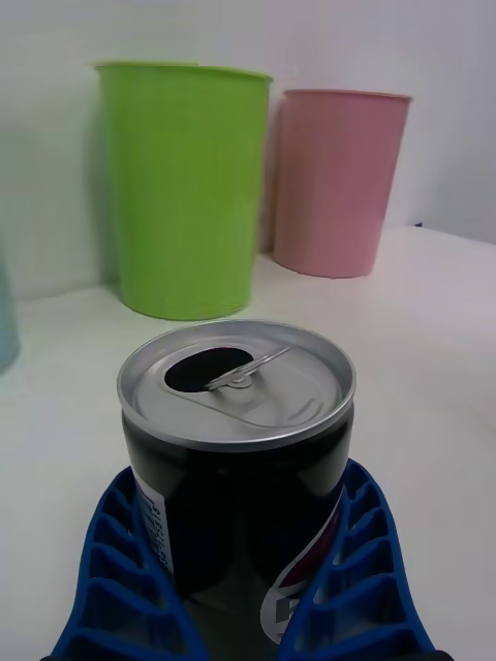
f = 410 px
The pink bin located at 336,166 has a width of 0.149 meters.
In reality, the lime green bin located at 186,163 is 0.141 meters wide.
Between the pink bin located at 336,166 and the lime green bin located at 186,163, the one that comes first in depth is the lime green bin.
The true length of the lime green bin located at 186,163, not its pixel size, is 0.216 meters.
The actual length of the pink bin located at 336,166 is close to 0.220 meters.
